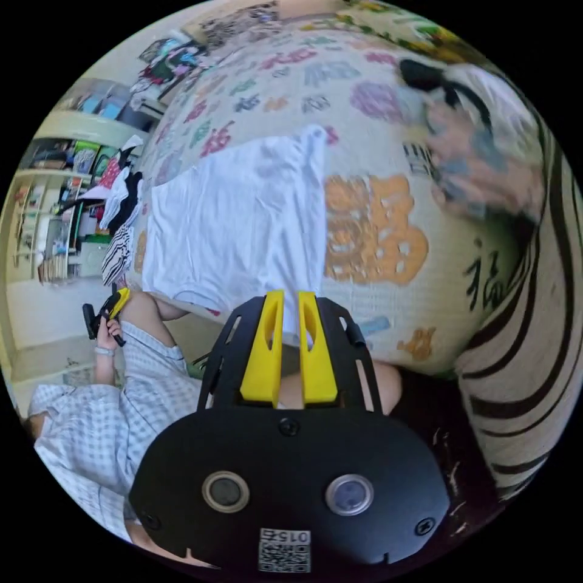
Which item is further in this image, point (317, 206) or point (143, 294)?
point (143, 294)

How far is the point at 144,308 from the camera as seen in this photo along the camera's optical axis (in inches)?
14.92

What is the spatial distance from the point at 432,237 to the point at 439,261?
33 millimetres

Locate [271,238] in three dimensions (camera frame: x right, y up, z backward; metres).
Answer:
(-0.031, 0.084, -0.244)

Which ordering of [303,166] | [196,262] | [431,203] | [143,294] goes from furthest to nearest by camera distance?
1. [143,294]
2. [196,262]
3. [303,166]
4. [431,203]

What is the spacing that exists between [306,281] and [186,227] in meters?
0.296

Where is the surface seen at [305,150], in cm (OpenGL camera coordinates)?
(2.1, 23.2, -21.6)

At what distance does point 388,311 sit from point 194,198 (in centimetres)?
43.2

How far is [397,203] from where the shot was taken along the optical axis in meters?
0.182

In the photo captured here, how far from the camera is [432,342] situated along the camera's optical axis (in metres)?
0.178

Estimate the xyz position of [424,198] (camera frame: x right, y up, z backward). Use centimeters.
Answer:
(17.8, 13.1, -16.7)

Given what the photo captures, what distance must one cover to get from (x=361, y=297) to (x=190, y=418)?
0.212m

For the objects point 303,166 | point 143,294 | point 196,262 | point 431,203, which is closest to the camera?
point 431,203

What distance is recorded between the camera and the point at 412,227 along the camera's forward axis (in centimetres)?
17.9

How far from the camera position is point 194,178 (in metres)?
0.306

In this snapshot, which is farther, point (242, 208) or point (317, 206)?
point (242, 208)

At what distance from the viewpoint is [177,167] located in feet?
1.126

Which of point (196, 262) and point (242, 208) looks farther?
point (196, 262)

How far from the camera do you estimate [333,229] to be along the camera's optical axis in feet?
0.711

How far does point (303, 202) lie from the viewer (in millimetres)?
228

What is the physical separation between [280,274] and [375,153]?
0.765 feet

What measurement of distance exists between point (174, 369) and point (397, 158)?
0.587 meters

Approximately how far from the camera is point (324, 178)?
0.211m
